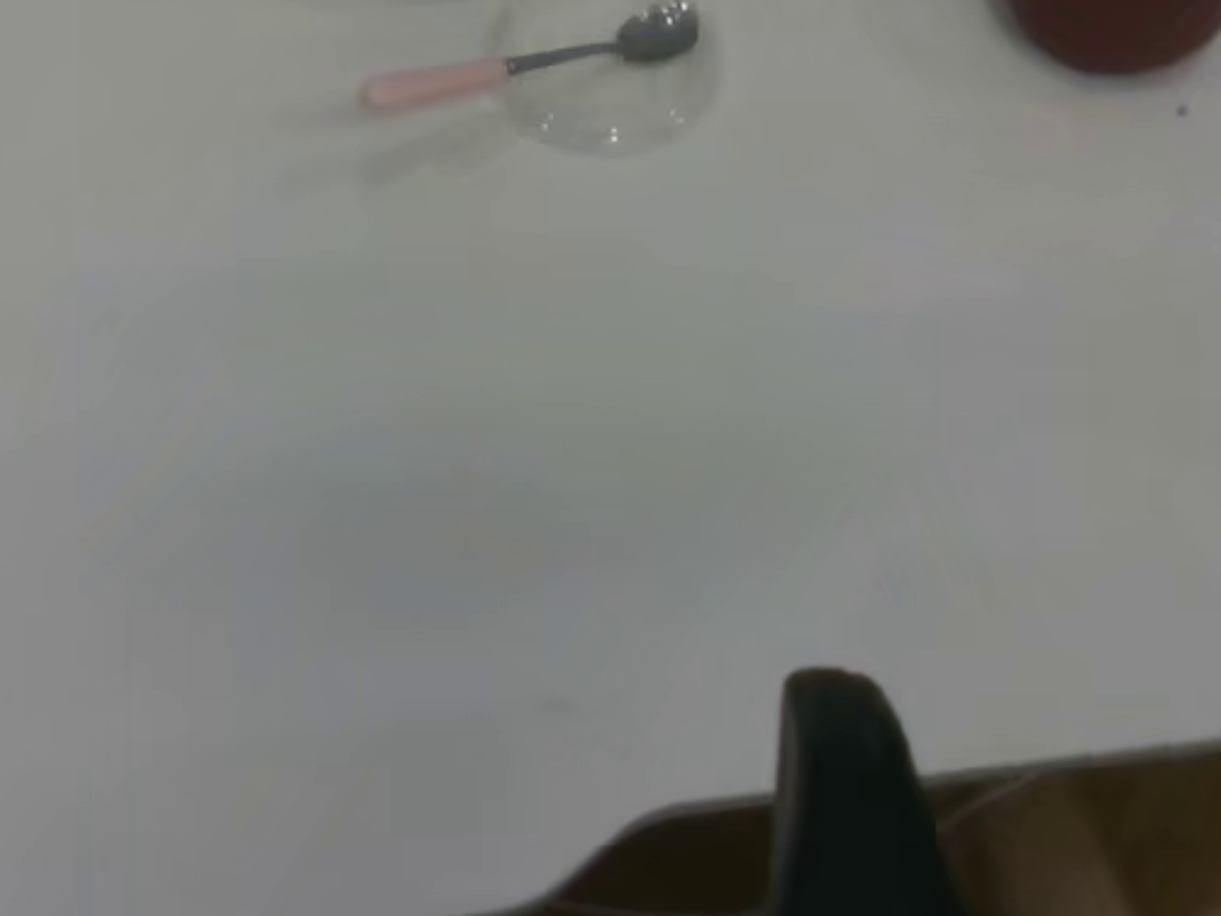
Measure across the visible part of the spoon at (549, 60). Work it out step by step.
True span ≈ 13.1 cm
Opposite edges: (371, 107), (699, 22)
Span in pixels = sqrt((699 - 371)^2 + (107 - 22)^2) = 339 px
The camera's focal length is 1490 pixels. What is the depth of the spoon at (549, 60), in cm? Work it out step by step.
Distance = focal length * true span / span in pixels = 1490 * 13.1 / 339 = 57.6 cm
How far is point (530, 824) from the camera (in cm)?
45.3
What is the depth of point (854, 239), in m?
0.544
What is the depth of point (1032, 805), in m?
1.247
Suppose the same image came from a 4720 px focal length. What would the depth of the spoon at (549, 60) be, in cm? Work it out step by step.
Distance = focal length * true span / span in pixels = 4720 * 13.1 / 339 = 182.4 cm
